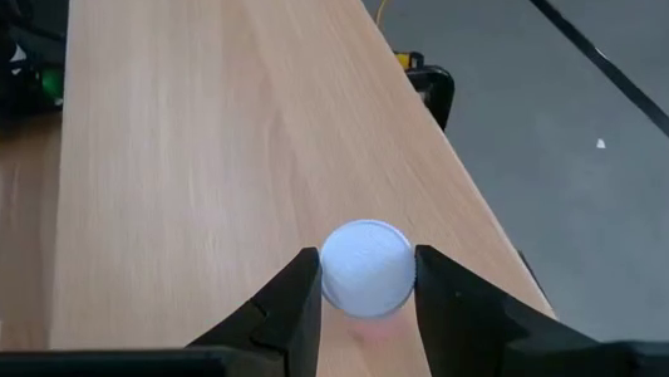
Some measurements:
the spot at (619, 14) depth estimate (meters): 1.8
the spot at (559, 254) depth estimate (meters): 1.2
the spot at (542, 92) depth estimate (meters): 1.6
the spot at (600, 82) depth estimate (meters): 1.6
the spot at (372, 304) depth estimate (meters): 0.1
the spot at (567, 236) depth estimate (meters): 1.2
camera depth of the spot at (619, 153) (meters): 1.4
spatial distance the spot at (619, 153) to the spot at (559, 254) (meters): 0.5
